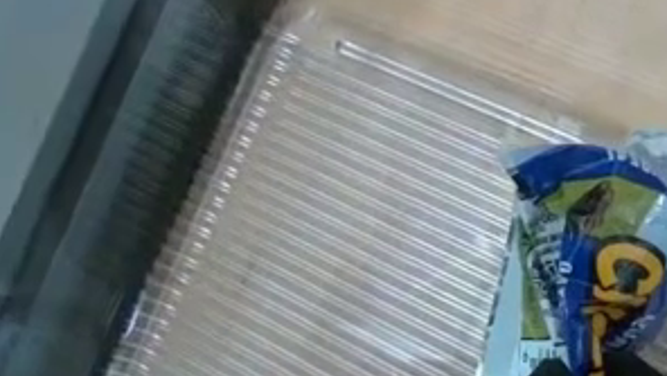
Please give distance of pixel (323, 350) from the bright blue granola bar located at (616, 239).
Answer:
The estimated distance from the bright blue granola bar located at (616, 239) to pixel (323, 350) is 6.3 cm.
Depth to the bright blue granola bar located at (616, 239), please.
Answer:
Relative to the camera, the bright blue granola bar located at (616, 239) sits at a depth of 9.6 cm.
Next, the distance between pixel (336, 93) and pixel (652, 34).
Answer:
The vector from pixel (336, 93) to pixel (652, 34) has a length of 6.0 cm.
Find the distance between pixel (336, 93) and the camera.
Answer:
The scene depth at pixel (336, 93) is 14.7 cm.
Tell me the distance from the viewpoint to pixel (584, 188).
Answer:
Looking through the camera, pixel (584, 188) is about 9.9 cm away.
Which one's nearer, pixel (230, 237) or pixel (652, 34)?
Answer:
Between pixel (230, 237) and pixel (652, 34), the one more in the foreground is pixel (652, 34).
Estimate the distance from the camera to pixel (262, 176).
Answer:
Pixel (262, 176) appears at a camera distance of 15.0 cm.
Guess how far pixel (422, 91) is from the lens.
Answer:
From the lens, pixel (422, 91) is about 14.0 cm away.
